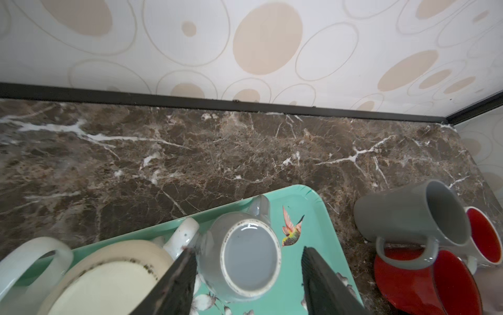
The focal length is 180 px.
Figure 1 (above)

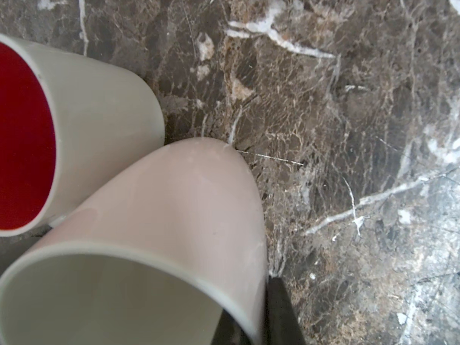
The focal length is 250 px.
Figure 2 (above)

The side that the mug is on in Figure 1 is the right.
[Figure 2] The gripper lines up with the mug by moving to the left.
